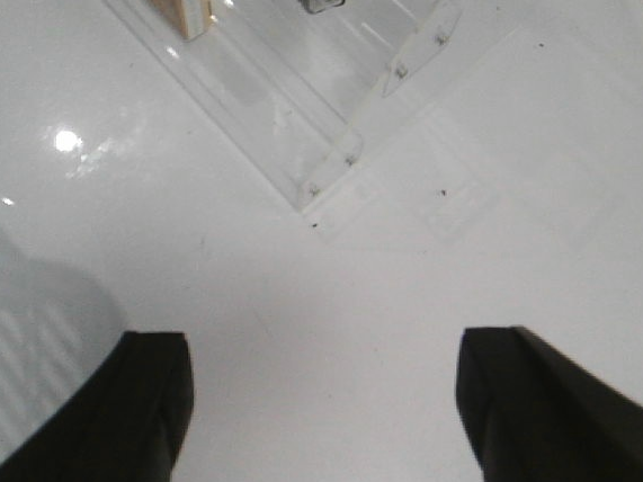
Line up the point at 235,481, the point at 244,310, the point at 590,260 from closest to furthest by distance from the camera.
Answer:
the point at 235,481, the point at 244,310, the point at 590,260

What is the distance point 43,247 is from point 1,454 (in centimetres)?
11.6

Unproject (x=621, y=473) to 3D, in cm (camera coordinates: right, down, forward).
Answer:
(3.8, 2.9, 7.2)

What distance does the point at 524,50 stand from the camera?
411mm

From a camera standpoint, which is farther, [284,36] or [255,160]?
[284,36]

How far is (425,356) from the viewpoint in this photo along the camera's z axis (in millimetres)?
336

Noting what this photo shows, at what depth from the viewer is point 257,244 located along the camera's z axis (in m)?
0.348

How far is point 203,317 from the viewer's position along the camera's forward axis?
1.086 feet

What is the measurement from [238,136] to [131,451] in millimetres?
309

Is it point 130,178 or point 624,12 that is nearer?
point 130,178

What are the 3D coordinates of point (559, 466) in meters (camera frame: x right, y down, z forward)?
(0.032, 0.031, 0.078)

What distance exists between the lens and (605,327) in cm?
35.1

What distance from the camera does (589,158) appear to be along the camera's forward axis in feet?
1.273

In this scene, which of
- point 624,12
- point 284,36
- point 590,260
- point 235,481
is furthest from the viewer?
point 624,12

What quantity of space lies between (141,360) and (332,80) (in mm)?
324

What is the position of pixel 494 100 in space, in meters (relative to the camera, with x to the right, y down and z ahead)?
(0.124, -0.100, 0.396)

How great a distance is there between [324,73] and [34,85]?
0.196 m

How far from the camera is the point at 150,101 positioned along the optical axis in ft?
1.220

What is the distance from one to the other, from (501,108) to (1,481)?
384 mm

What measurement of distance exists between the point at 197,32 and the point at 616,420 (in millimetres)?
367

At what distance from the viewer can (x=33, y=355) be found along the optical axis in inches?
12.47

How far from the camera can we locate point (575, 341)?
1.138 ft

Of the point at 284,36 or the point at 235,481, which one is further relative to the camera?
the point at 284,36
